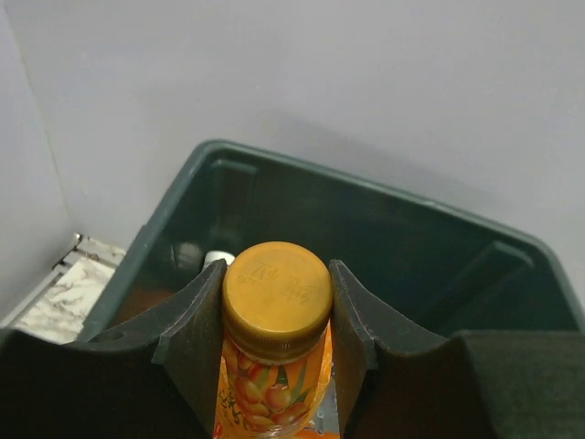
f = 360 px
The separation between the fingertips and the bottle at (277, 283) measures 2.5 centimeters.
